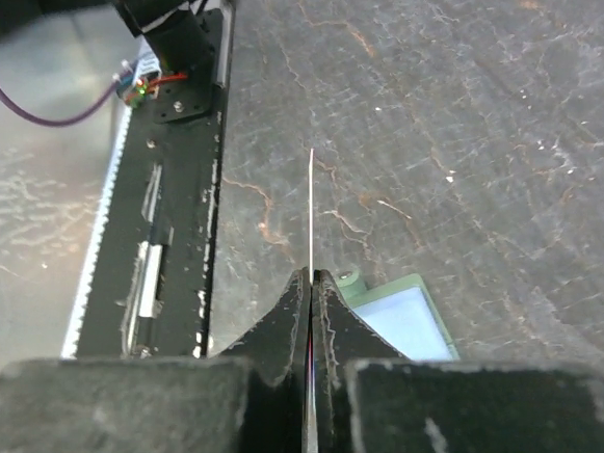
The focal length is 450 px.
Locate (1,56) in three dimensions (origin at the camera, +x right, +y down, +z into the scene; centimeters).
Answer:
(-46.3, -26.2, 70.3)

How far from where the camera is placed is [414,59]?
1.509ft

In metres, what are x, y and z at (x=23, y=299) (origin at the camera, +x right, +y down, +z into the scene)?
(-0.260, 0.069, 0.426)

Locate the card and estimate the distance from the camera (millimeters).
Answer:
(312,211), 394 millimeters

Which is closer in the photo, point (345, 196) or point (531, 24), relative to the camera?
point (345, 196)

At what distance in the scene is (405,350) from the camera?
0.299 meters

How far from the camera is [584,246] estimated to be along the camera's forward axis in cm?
31.2

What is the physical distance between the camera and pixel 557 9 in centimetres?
44.2

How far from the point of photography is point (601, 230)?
0.315 metres

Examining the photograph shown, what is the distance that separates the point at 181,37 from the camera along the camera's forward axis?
0.502 metres

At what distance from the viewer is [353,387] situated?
3.3cm

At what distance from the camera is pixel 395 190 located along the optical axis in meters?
0.381

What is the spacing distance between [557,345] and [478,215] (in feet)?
0.362

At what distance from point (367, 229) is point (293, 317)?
27.6cm

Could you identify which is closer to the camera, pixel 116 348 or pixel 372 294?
pixel 372 294

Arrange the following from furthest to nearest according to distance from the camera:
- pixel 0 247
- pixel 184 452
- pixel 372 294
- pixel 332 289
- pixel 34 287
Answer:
pixel 0 247 → pixel 34 287 → pixel 372 294 → pixel 332 289 → pixel 184 452

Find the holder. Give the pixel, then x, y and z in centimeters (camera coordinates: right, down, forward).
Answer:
(399,314), at (6.9, 6.2, 31.3)

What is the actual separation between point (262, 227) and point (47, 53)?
0.502 m

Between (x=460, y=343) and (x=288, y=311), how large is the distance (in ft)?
0.769
